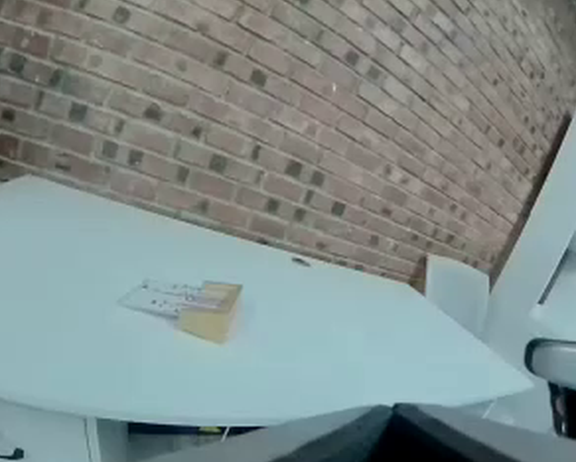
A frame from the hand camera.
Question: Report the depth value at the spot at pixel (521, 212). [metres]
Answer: Looks like 1.172 metres.

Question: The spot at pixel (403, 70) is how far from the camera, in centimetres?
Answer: Looks like 82.9 centimetres.

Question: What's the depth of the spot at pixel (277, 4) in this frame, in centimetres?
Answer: Approximately 70.3 centimetres.

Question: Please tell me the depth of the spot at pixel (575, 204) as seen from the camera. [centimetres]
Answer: It's roughly 90.0 centimetres from the lens.

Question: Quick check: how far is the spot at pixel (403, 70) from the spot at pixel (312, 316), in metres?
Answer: Estimated: 0.778 metres.

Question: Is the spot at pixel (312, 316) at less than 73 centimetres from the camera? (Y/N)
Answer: Y

